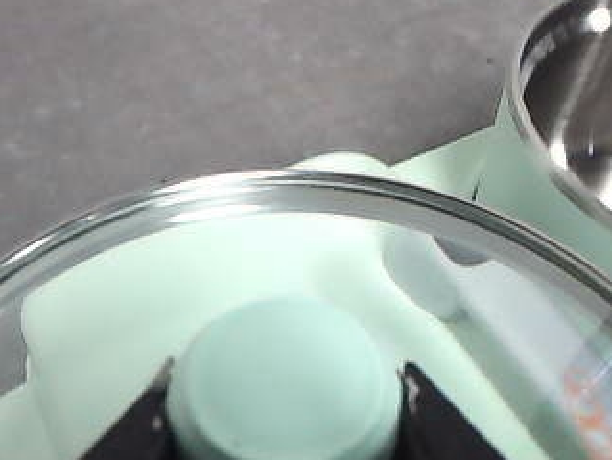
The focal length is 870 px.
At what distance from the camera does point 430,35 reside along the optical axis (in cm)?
56.2

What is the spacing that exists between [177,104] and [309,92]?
3.14 inches

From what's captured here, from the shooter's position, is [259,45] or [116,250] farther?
[259,45]

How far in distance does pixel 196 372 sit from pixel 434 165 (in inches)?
12.55

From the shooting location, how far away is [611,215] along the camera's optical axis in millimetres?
289

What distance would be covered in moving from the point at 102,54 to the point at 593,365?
42.4cm

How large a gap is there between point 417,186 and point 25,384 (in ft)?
0.296

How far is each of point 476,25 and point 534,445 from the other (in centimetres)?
44.0

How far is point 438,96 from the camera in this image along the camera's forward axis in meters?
0.527

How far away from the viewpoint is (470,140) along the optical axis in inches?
16.80

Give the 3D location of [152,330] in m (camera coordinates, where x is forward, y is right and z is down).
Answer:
(0.176, -0.031, 0.020)

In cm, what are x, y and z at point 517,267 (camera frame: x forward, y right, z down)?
(18.2, 4.4, 0.8)

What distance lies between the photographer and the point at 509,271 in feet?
0.600

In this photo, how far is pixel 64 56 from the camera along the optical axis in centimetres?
52.7

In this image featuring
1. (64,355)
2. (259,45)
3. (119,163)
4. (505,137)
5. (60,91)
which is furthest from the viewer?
(259,45)

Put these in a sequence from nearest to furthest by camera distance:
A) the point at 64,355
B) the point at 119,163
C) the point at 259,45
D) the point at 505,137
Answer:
1. the point at 64,355
2. the point at 505,137
3. the point at 119,163
4. the point at 259,45

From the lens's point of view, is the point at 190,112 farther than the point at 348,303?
Yes

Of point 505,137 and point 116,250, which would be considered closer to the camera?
point 116,250

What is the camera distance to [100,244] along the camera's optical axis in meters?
0.177

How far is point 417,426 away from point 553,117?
0.301 metres

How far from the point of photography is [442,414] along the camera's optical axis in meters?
0.104

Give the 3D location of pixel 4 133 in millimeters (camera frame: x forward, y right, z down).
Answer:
(484, -169, -54)

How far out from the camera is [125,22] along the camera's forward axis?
55.0cm
